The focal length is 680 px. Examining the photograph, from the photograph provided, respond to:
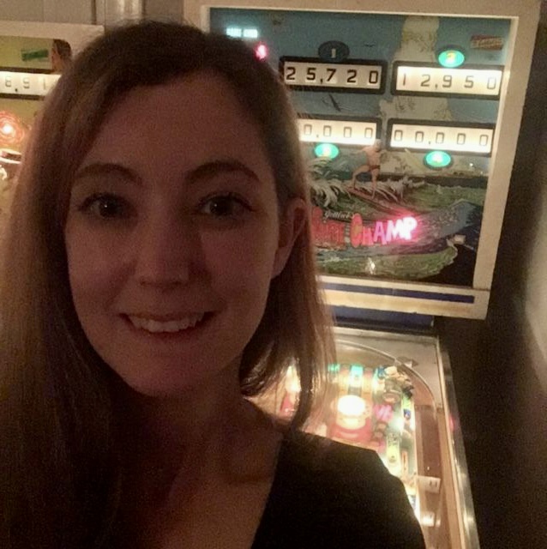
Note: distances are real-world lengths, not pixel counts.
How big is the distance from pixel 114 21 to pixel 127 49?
0.74 m

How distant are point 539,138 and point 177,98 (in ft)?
3.53

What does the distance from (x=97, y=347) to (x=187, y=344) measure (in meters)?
0.09

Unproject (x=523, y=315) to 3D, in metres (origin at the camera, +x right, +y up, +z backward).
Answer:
(0.53, -0.09, -1.43)

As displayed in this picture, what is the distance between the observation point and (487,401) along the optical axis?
65.4 inches

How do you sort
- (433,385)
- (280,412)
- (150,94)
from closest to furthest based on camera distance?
1. (150,94)
2. (280,412)
3. (433,385)

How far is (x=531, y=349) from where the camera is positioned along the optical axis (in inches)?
52.7

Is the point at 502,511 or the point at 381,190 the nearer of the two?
the point at 381,190

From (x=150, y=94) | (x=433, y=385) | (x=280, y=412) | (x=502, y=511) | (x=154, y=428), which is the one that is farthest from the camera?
(x=502, y=511)

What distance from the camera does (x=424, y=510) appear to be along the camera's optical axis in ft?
2.99

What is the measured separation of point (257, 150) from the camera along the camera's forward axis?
0.62m

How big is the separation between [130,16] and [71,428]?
34.2 inches

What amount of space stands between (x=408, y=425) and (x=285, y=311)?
413mm

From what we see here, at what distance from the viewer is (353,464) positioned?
28.4 inches

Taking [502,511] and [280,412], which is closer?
[280,412]

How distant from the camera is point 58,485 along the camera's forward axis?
0.68 m

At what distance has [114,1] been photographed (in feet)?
4.18

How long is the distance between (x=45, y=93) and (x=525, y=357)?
3.50ft

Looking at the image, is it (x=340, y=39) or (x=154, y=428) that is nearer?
(x=154, y=428)

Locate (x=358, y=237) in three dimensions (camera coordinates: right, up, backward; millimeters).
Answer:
(156, 68, -1235)

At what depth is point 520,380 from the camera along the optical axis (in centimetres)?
141

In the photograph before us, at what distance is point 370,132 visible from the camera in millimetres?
1174

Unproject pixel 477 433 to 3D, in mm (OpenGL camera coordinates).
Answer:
(518, -403, -1710)
